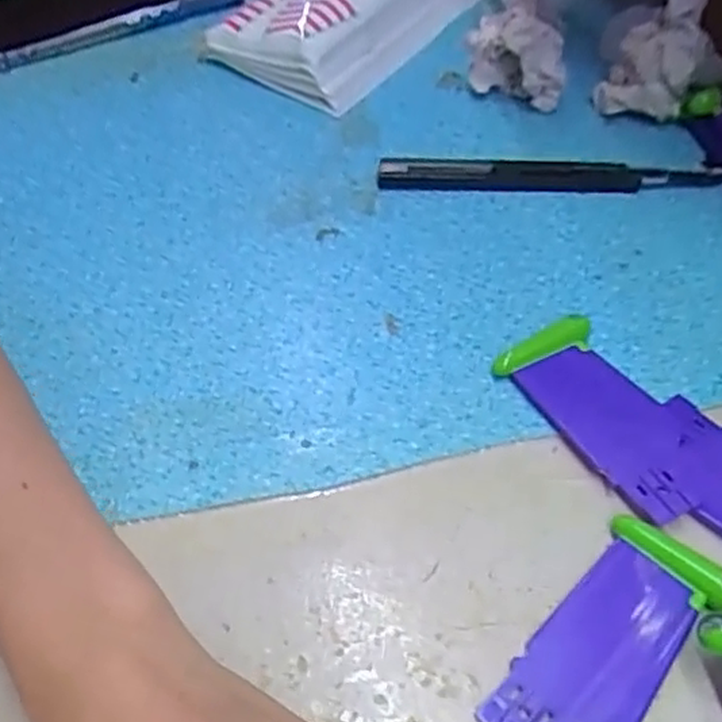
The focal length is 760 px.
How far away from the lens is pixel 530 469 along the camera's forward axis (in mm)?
288

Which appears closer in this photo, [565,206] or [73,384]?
[73,384]

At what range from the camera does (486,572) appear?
0.259m

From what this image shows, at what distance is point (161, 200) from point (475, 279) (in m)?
0.160

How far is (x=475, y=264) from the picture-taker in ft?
1.167

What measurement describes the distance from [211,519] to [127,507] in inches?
1.29

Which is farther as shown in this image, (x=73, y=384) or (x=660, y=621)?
(x=73, y=384)

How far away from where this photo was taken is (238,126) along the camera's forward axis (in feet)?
1.397

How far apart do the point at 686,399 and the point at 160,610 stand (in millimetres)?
212

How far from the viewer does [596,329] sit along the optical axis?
0.328 metres

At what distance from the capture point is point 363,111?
1.430 feet

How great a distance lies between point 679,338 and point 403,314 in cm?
11.3

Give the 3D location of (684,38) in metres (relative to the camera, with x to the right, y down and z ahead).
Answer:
(0.150, -0.148, 0.390)

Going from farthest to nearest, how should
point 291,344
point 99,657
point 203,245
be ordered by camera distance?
point 203,245 > point 291,344 > point 99,657

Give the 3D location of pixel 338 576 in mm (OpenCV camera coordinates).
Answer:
(-8, 75, 258)

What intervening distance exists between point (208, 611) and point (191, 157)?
251 mm

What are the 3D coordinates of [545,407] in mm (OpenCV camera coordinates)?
(71, 19, 299)

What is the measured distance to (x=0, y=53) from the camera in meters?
0.452

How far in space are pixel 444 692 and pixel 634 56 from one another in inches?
12.77

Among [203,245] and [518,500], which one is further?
[203,245]

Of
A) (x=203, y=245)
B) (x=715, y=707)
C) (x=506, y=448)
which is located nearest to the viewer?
(x=715, y=707)

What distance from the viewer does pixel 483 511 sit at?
0.276 m

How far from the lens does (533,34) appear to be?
404 millimetres
